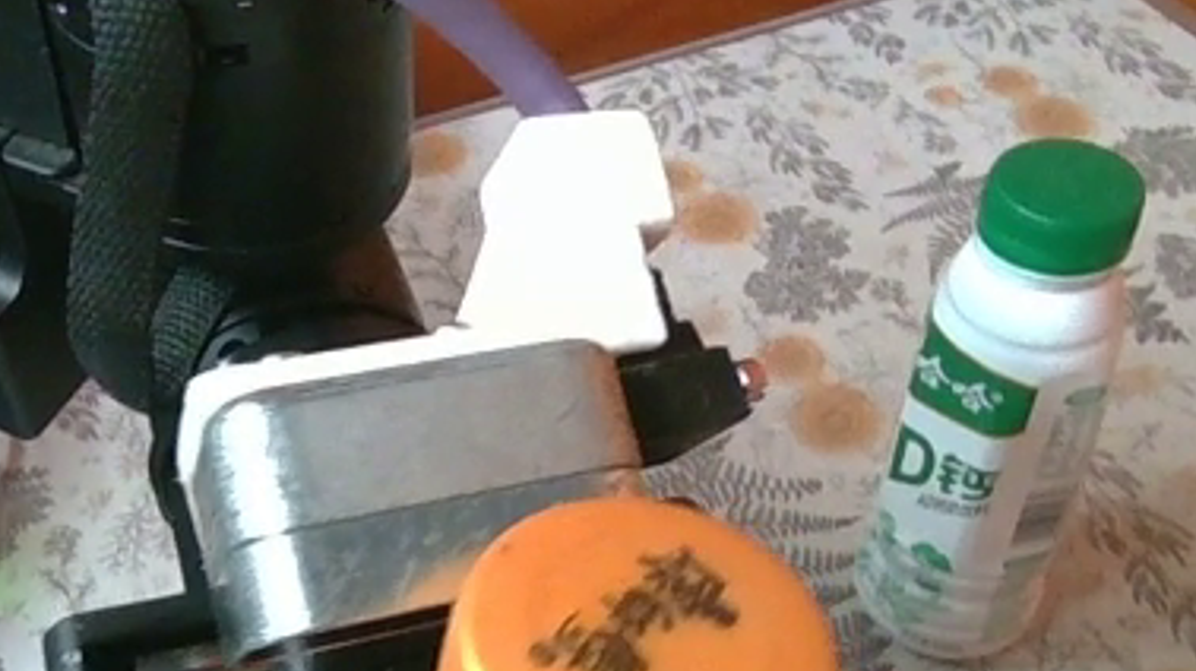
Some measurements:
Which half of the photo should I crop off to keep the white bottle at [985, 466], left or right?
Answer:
left
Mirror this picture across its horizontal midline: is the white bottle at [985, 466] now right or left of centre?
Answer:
right
